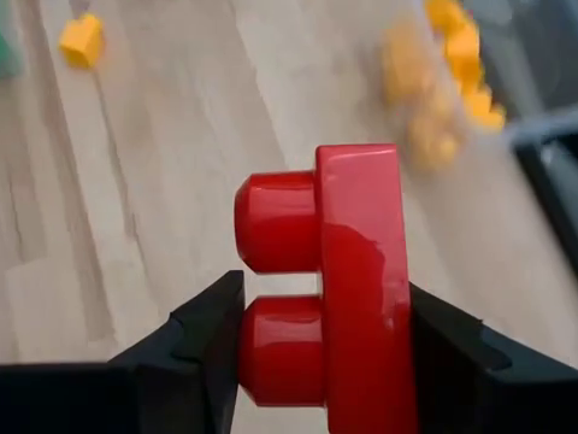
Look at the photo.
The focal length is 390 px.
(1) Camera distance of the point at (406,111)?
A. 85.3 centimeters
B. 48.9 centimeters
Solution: B.
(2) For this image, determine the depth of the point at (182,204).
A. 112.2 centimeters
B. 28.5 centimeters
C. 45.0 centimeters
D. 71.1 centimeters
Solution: C.
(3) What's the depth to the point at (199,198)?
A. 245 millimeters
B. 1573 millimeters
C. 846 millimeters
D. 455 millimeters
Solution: D.
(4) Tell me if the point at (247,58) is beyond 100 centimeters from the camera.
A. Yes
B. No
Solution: B.
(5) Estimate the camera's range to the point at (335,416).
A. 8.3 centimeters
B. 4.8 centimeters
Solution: A.
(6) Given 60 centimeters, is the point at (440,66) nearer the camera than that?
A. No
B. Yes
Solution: B.
